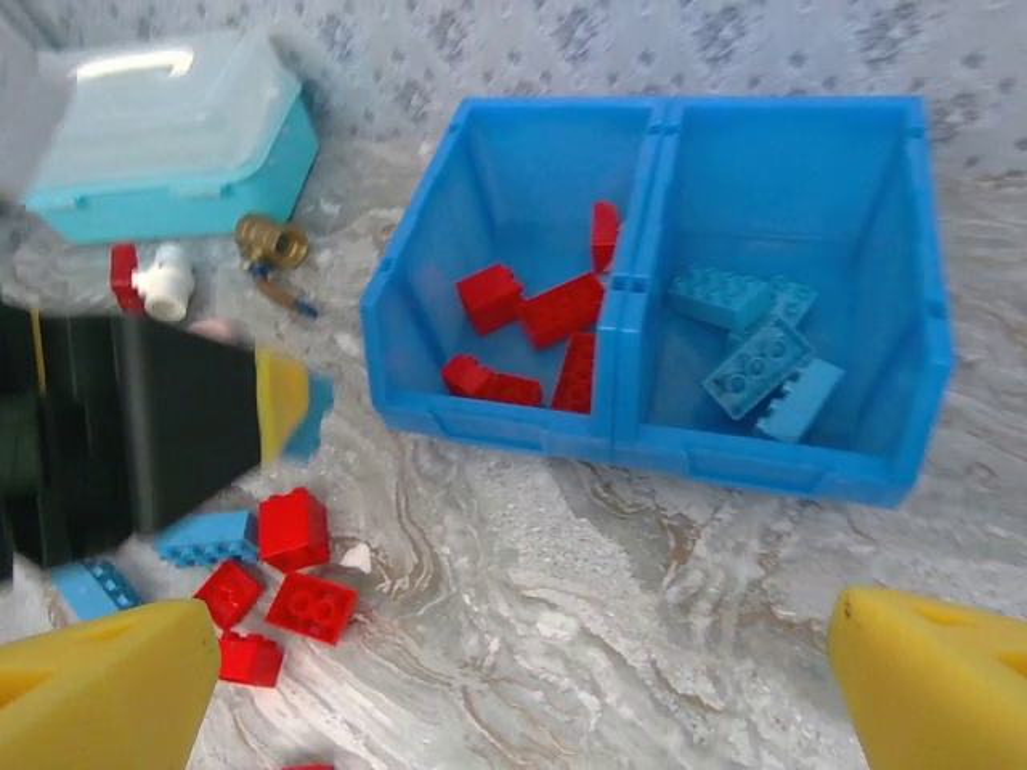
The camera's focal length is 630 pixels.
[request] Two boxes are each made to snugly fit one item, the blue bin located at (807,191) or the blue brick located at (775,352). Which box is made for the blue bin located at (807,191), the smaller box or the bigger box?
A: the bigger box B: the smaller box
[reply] A: the bigger box
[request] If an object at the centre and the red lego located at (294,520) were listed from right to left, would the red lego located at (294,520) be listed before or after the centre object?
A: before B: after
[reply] B: after
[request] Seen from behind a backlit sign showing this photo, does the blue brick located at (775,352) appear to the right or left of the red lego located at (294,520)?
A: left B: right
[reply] A: left
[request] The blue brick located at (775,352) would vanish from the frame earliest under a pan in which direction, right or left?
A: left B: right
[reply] A: left
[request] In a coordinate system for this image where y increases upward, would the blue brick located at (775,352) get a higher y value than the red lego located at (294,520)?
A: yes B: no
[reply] A: yes
